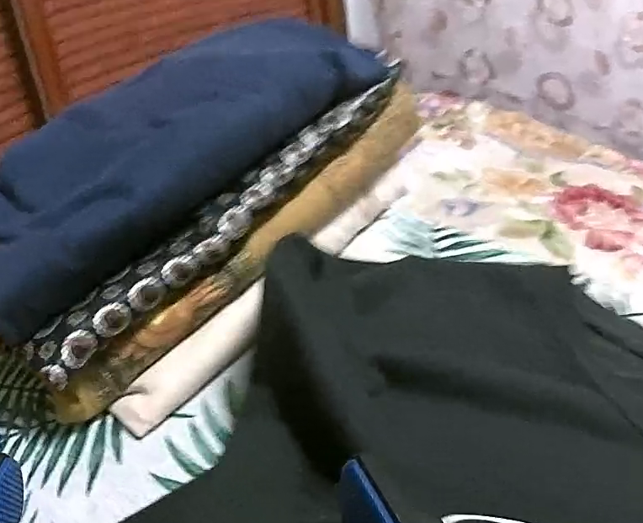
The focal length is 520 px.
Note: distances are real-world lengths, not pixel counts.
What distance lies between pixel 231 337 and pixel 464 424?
0.15 meters

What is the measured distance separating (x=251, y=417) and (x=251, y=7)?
1104mm

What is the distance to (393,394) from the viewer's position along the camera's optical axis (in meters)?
0.28

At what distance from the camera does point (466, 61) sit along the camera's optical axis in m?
1.96

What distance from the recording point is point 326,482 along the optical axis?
230 mm

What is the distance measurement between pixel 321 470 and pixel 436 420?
0.227 ft

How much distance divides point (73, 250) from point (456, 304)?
244 millimetres

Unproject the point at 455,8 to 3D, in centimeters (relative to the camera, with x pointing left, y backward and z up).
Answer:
(-58.2, -187.6, 98.8)

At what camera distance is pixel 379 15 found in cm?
209.2

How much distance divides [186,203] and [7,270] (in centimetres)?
11.3

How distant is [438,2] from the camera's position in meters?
1.91

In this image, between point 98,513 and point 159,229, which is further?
point 159,229

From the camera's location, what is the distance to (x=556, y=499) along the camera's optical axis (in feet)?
0.72

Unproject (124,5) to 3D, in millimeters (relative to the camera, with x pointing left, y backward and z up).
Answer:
(335, -856, 492)

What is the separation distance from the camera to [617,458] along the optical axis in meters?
0.24

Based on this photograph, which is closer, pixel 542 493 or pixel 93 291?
pixel 542 493

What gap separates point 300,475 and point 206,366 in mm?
98

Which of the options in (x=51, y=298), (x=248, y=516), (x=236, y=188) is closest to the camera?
(x=248, y=516)

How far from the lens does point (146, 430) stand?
0.27 m

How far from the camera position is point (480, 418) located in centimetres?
26.5

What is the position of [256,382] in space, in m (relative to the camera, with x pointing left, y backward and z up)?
(0.035, -0.282, -0.066)

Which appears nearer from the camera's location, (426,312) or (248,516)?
(248,516)

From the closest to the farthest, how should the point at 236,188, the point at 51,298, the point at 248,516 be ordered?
the point at 248,516 < the point at 51,298 < the point at 236,188
